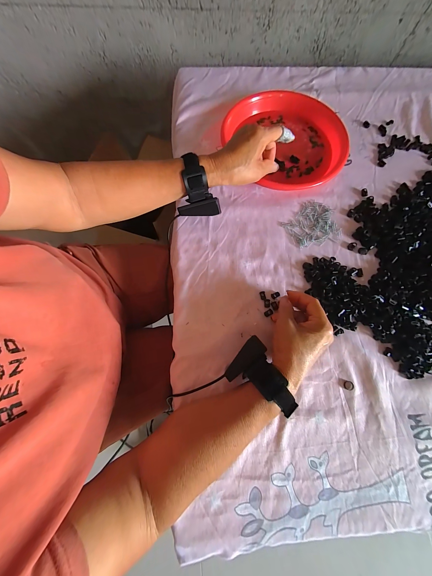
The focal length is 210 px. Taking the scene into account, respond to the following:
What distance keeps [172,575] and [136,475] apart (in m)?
1.36

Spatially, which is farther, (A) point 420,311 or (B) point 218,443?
(A) point 420,311

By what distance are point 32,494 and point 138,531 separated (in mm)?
107

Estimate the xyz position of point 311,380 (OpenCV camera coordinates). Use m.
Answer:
(0.150, 0.144, 0.317)

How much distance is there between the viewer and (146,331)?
1.493ft

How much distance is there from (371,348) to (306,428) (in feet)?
0.53

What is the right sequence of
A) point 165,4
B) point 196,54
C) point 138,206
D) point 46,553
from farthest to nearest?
point 196,54, point 165,4, point 138,206, point 46,553

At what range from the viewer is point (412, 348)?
12.30 inches

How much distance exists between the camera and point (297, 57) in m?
0.64

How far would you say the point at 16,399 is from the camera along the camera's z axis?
0.627ft

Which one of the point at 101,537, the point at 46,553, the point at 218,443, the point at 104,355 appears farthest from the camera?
the point at 104,355

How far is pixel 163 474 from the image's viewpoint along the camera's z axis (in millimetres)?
229

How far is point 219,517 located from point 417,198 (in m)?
0.63

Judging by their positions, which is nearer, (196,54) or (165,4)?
(165,4)

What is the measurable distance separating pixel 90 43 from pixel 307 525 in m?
1.16

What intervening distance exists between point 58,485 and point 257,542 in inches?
10.03

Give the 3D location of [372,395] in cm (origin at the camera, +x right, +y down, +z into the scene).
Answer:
(24.0, 16.5, 30.9)

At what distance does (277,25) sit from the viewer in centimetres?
57.8

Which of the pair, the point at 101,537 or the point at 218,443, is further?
the point at 218,443

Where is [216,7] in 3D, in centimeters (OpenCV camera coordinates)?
(0.3, -74.0, 54.6)

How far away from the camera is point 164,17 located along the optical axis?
554 mm

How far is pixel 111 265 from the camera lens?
411 mm

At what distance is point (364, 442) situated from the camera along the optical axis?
29.2 centimetres
